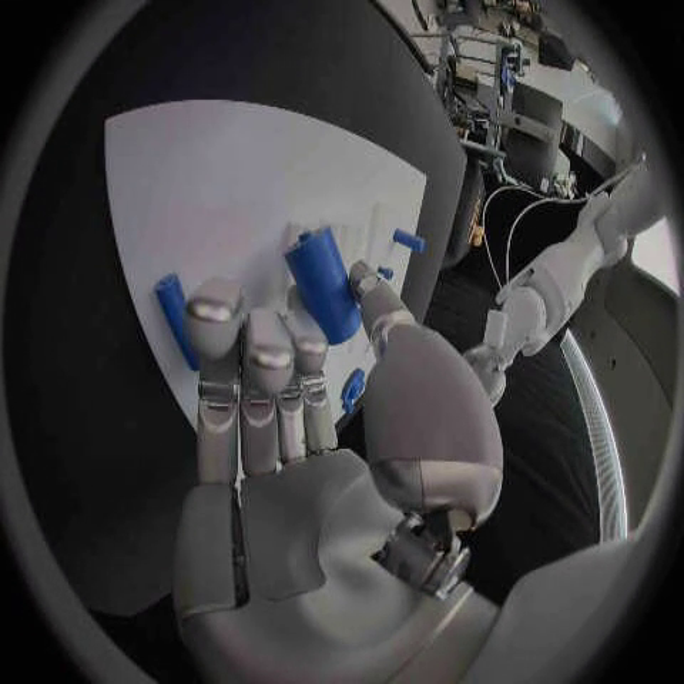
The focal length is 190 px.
Prompt: Estimate, in the real 3D scene, the distance from the spot at [374, 183] to the spot at [190, 396]. I need it in millimetres.
Response: 235mm

Prompt: If I'm looking through this camera, how far away is the spot at [271, 190] in millimetres?
Response: 110mm

Prompt: Tell me the distance between the camera and the blue bar located at [174, 315]. I need it in millimetres.
Response: 81mm

